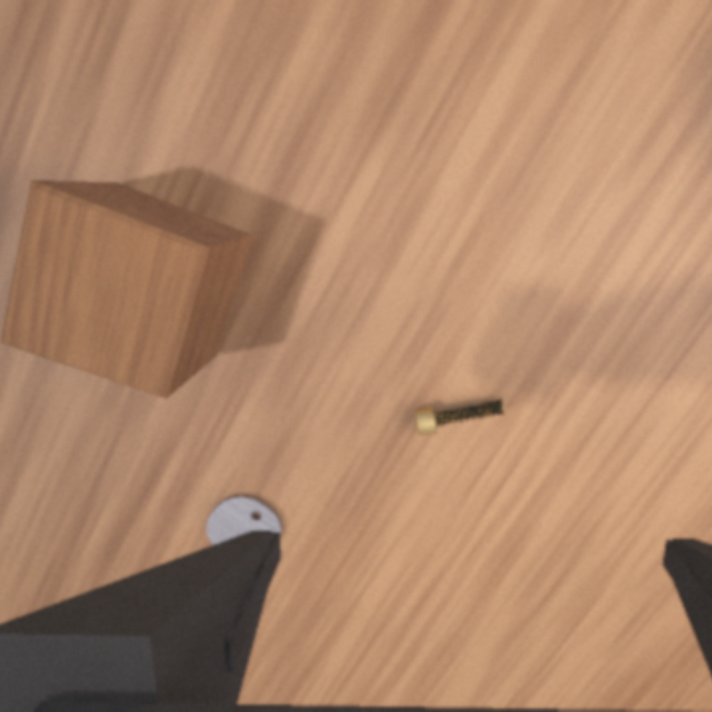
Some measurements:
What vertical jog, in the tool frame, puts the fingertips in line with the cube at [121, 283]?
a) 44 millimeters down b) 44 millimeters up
b

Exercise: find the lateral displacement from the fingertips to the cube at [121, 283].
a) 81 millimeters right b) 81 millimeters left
b

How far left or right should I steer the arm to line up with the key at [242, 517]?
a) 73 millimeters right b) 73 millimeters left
b

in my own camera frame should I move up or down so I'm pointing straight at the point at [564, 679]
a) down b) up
a

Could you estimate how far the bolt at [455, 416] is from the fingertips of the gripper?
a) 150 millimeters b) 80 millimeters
b

